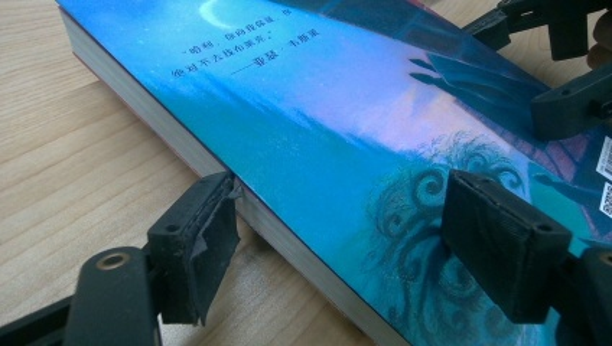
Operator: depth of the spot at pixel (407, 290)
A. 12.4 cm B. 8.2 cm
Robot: B
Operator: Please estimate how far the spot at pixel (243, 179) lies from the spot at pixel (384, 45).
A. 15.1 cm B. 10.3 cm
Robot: B
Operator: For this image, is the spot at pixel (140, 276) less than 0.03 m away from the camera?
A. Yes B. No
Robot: B
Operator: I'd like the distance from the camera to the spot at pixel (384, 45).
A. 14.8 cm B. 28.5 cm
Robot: A
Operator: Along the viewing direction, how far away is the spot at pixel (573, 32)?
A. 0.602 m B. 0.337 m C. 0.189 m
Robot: C
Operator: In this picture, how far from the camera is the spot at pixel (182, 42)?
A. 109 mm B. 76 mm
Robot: A
